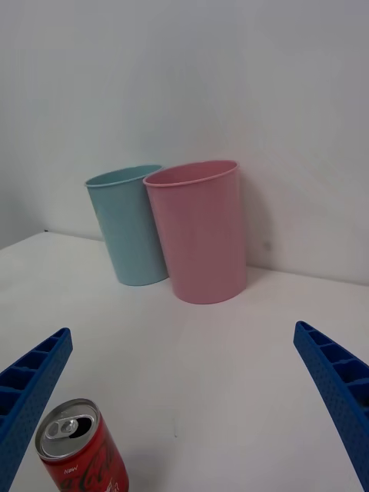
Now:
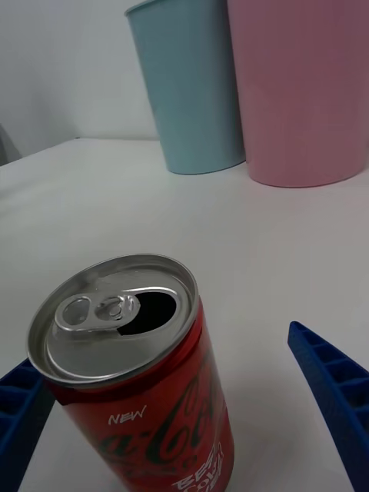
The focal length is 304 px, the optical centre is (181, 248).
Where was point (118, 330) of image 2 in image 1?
[69, 436]
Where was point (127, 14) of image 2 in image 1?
[87, 186]
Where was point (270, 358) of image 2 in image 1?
[157, 435]
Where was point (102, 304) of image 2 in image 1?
[63, 425]
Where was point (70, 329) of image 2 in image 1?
[50, 438]
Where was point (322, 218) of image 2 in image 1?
[209, 332]
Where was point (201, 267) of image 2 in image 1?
[128, 372]
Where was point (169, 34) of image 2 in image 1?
[113, 203]
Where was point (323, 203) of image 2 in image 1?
[212, 319]
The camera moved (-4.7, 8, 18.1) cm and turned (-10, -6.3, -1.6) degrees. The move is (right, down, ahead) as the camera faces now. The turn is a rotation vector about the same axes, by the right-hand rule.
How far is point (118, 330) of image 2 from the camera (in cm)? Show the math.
Same point in image 1: (69, 436)
Lens distortion: too large to triangulate
Depth by eye ≈ 9.0 cm
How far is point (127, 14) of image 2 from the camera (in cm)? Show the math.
Same point in image 1: (87, 186)
Lens distortion: too large to triangulate
Depth by eye ≈ 38.8 cm
